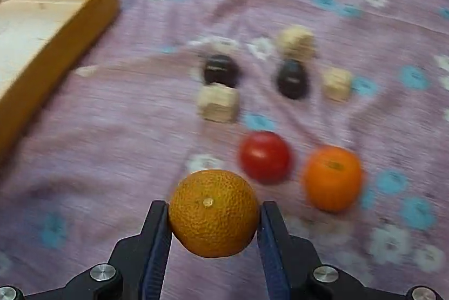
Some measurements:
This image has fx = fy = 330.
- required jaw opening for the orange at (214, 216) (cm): 3.0
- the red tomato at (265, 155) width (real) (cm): 2.9
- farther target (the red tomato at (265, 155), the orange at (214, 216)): red tomato
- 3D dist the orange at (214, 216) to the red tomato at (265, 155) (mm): 82
